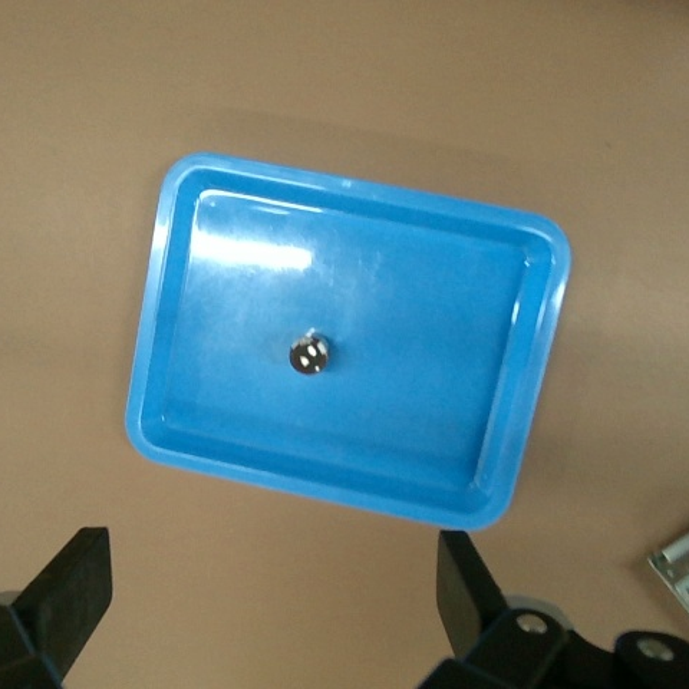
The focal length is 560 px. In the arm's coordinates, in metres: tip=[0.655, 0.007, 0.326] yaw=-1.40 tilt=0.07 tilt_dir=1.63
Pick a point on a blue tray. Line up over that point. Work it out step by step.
Blue tray: at (429, 294)
Where the gripper would land: (324, 391)
Error right in the image: about 0.091 m
Error up in the image: about 0.083 m
Image right, in the arm's axes = (cos(yaw), sin(yaw)) = (cos(-1.40), sin(-1.40)) = (0.170, -0.985)
Image up, in the arm's axes = (-sin(yaw), cos(yaw)) = (0.985, 0.170)
Move = error right * image right + error up * image up = 0.091 * (0.170, -0.985) + 0.083 * (0.985, 0.170) = (0.097, -0.076) m
New position = tip + move = (0.655, 0.007) + (0.097, -0.076) = (0.752, -0.069) m
Distance to move = sqrt(0.097^2 + (-0.076)^2) = 0.123 m
Already lined up (within 0.02 m)? 0.123 >= 0.02, so no
